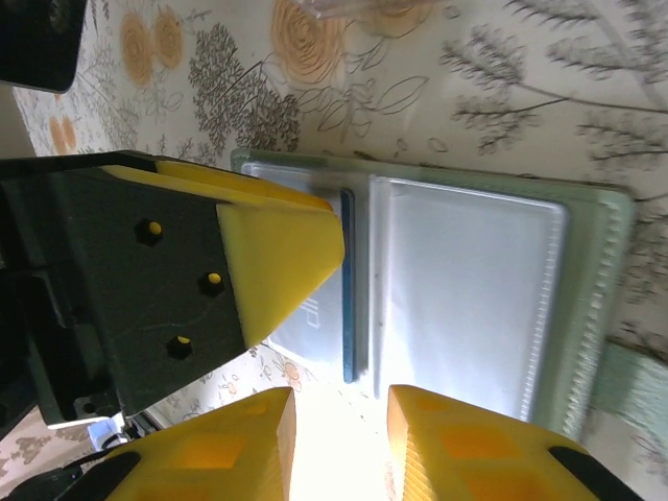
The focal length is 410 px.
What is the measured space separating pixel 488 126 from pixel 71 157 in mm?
122

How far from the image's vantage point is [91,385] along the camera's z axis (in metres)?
0.105

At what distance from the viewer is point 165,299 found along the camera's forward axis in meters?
0.093

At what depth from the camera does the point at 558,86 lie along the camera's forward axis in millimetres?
101

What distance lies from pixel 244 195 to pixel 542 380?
0.101 metres

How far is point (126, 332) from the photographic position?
92mm

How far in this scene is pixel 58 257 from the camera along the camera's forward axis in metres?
0.089

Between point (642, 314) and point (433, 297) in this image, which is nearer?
point (642, 314)

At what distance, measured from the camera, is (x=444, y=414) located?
0.244ft

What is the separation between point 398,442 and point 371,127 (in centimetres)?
10.3

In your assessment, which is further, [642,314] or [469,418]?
[642,314]

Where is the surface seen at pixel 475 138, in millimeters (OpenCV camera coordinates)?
(41, -33, 119)

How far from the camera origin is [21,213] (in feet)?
0.280

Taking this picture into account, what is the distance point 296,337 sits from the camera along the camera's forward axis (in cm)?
19.4

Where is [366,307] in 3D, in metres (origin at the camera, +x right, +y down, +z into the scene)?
(0.012, 0.022, 0.159)

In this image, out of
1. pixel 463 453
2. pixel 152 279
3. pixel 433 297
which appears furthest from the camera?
pixel 433 297

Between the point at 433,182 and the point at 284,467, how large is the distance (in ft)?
0.295
